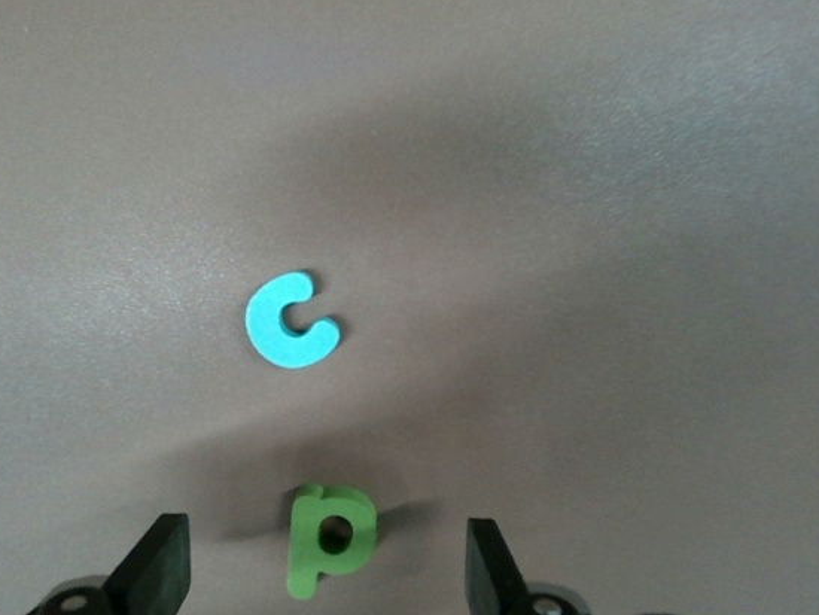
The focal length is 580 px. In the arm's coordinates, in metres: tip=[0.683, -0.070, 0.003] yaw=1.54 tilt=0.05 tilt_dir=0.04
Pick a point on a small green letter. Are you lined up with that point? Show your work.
Small green letter: at (317, 553)
Going straight down, the gripper lands at: (327, 550)
Offset right in the picture: about -0.003 m
Offset up in the picture: about -0.001 m
Picture right, in the arm's axes = (cos(yaw), sin(yaw)) = (cos(1.54), sin(1.54)) = (0.031, 1.000)
Picture up, in the arm's axes = (-sin(yaw), cos(yaw)) = (-1.000, 0.031)
Move = offset right * picture right + offset up * picture up = -0.003 * (0.031, 1.000) + (-0.001) * (-1.000, 0.031) = (0.001, -0.003) m
Goal = tip + move = (0.683, -0.070) + (0.001, -0.003) = (0.684, -0.073) m
Distance to move = sqrt(0.001^2 + (-0.003)^2) = 0.003 m
Lined up (within 0.02 m)? 0.003 < 0.02, so yes
